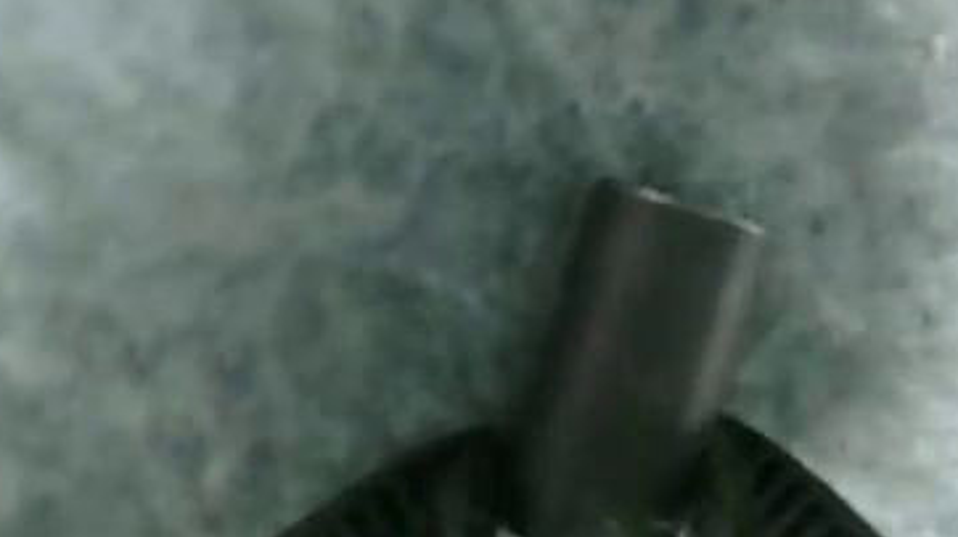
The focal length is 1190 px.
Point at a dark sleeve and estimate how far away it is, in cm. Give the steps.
Location: (633, 361)
Edge pixels: (543, 351), (717, 407)
Span in pixels = sqrt((717 - 543)**2 + (407 - 351)**2) = 183 px
Actual span ~ 1.6 cm
Depth = focal length * actual span / span in pixels = 1190 * 1.6 / 183 = 10.4 cm
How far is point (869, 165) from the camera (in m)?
0.107
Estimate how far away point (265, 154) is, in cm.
9.7
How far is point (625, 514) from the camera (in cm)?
10.7
